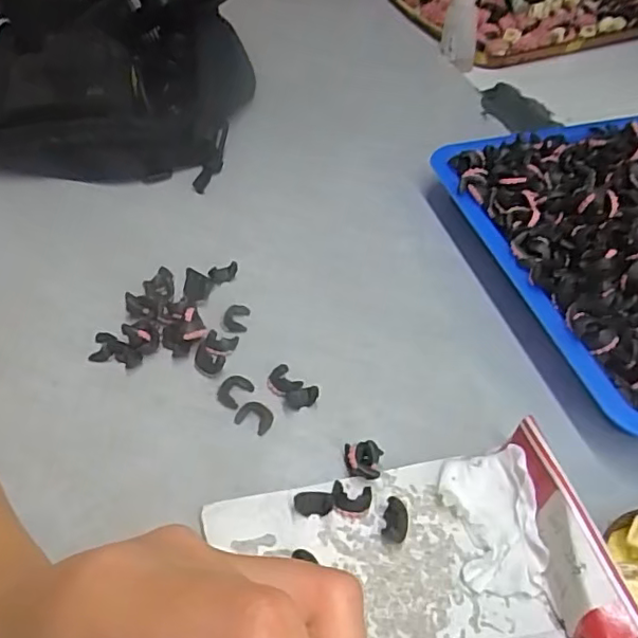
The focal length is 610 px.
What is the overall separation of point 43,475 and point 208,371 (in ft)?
0.272

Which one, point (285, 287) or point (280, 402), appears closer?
point (280, 402)

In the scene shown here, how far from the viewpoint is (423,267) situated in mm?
344

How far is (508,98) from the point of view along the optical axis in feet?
1.538

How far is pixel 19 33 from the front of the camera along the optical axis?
440 millimetres

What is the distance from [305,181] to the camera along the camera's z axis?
0.401 meters

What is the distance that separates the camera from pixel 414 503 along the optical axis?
9.72 inches

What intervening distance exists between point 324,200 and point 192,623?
12.11 inches

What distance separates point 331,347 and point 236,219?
11.6 cm

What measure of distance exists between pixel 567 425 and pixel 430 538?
8.4 centimetres

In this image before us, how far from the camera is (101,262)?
33.7 cm

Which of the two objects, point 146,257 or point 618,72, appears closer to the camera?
point 146,257

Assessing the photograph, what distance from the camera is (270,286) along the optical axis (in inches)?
13.09

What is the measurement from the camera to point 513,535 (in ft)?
0.759

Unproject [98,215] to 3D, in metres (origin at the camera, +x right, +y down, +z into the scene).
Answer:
(-0.136, -0.064, 0.371)

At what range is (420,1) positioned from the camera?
59.1 centimetres

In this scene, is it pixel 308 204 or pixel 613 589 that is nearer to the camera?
pixel 613 589

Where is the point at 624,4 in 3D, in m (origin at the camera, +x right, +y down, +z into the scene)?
(0.275, -0.283, 0.548)

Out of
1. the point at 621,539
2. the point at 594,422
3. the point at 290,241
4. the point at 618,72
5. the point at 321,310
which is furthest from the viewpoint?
the point at 618,72

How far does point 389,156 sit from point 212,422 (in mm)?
231

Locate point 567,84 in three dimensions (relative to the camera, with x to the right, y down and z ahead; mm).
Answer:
(201, -190, 493)

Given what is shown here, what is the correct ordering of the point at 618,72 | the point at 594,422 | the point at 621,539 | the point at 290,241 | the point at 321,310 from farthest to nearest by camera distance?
the point at 618,72 > the point at 290,241 > the point at 321,310 > the point at 594,422 > the point at 621,539

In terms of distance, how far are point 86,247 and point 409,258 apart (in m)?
0.187
